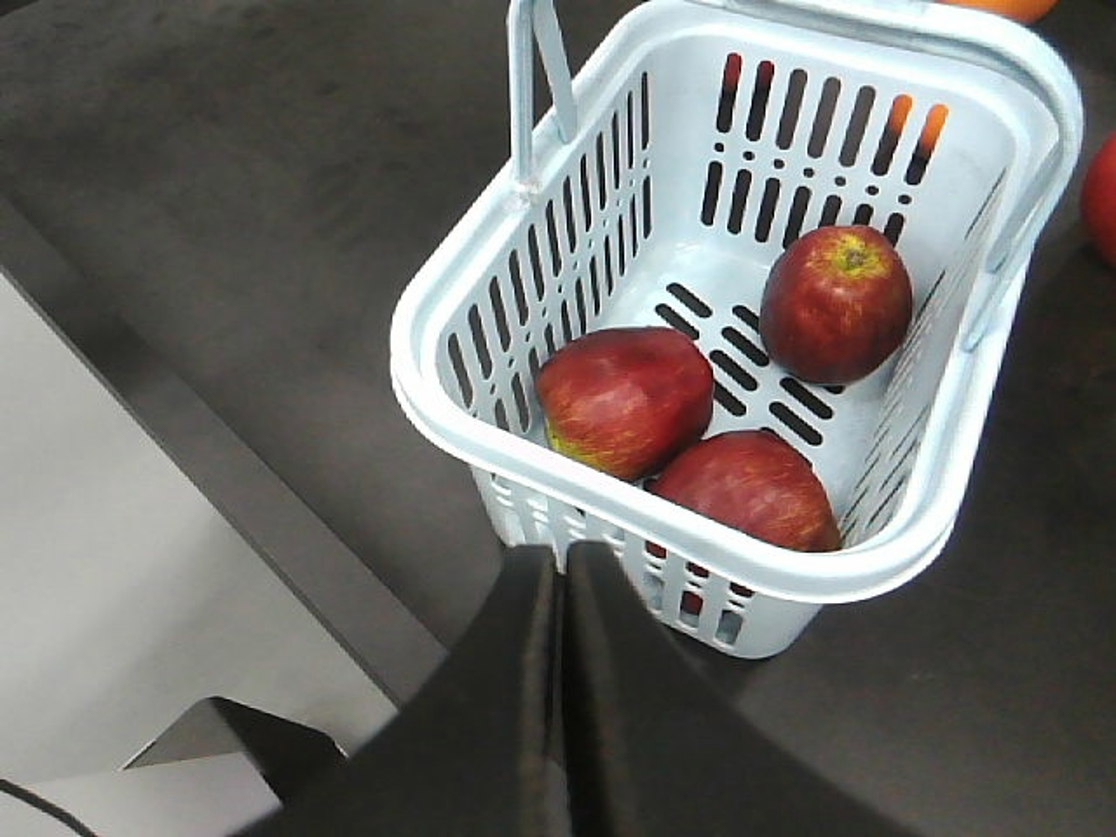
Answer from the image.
Question: If I poke the right side of the basket handle, as seen in the image, does it move closer to the apple? Answer in JSON.
Answer: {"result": "no"}

Question: Answer false or true: the basket handle is to the right of the apple. Answer in JSON.
Answer: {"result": "false"}

